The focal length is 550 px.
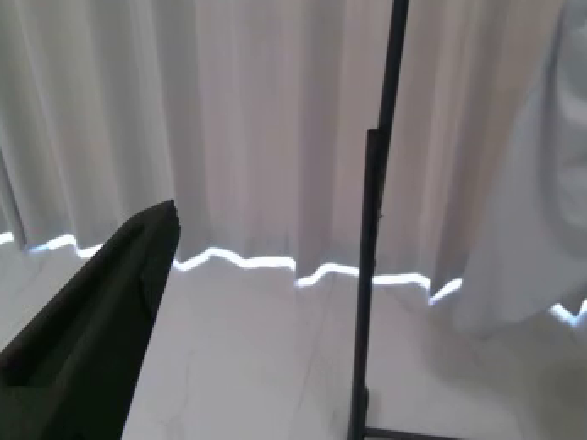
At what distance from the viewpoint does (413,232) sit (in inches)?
65.17

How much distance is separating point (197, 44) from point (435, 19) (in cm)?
62.0

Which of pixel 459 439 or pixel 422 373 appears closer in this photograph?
pixel 459 439

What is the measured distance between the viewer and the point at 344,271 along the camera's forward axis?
5.759ft

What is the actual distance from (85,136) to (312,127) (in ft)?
2.185

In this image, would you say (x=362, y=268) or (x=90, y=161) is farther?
(x=90, y=161)

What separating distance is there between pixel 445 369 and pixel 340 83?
809mm

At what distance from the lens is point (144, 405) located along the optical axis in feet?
4.277

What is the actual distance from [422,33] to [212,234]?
90.3 centimetres

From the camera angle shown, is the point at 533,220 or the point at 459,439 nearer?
the point at 533,220

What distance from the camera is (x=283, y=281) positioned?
1.716 m

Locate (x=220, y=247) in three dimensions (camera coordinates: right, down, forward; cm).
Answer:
(-23.2, 9.4, 184.3)

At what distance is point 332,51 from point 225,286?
75.8cm

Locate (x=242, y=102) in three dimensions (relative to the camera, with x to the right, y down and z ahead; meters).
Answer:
(-0.133, -0.321, 1.534)

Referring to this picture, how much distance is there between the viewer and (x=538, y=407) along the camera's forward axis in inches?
50.62

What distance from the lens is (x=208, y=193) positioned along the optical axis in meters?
1.740

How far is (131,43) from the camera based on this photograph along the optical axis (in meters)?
1.493

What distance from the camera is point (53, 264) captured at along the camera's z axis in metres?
1.795

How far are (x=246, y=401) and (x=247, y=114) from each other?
763mm

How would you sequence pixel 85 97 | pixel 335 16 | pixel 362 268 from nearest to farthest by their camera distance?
pixel 362 268 < pixel 335 16 < pixel 85 97

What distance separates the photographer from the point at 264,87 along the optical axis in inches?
58.85

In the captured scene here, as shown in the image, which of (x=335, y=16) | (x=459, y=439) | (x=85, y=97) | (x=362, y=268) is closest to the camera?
(x=362, y=268)

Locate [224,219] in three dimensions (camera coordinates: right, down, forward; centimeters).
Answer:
(-21.3, -0.1, 178.1)
